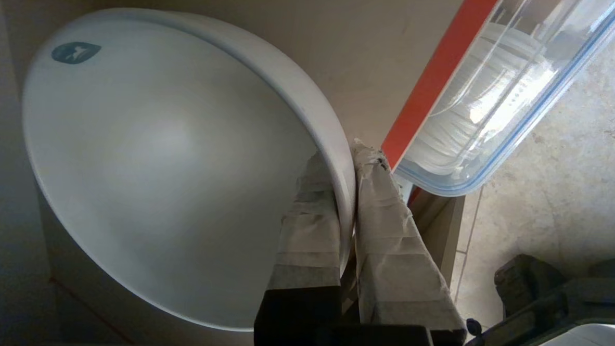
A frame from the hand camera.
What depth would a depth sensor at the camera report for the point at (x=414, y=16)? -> 4.1 inches
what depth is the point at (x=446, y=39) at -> 4.2 inches
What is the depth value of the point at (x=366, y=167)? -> 4.2 inches
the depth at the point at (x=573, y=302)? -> 15.7 inches
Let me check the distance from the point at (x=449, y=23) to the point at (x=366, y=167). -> 2.1 inches
